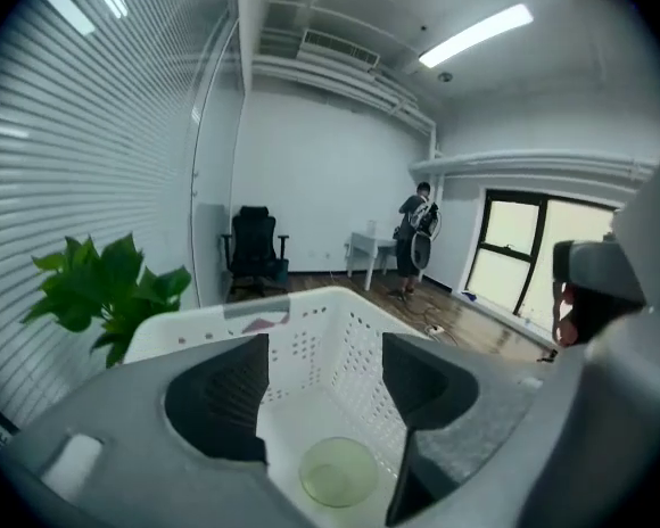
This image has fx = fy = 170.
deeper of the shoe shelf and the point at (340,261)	Not found.
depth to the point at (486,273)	7 feet.
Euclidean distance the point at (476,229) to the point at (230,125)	11 feet.
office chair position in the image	(254,253)
